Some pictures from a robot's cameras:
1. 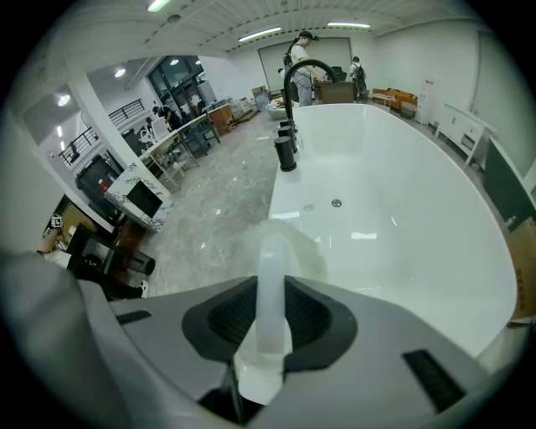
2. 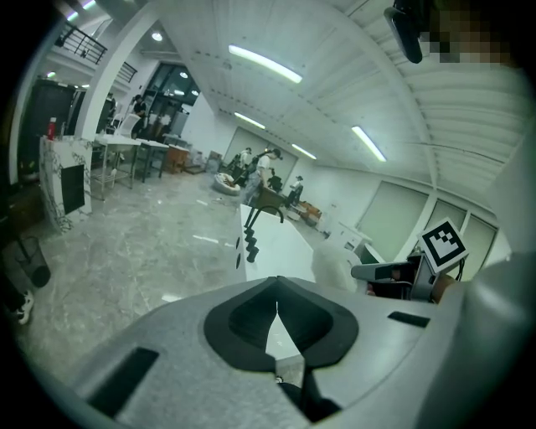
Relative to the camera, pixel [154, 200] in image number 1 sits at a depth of 125.4cm.
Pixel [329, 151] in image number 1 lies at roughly 99.4cm from the camera.
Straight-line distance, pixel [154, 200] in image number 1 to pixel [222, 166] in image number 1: 106.9cm.
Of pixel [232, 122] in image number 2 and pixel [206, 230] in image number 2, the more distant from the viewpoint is pixel [232, 122] in image number 2.
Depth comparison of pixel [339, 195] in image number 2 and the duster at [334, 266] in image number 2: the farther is pixel [339, 195] in image number 2.
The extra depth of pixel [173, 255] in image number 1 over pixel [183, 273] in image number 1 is 13.9cm.
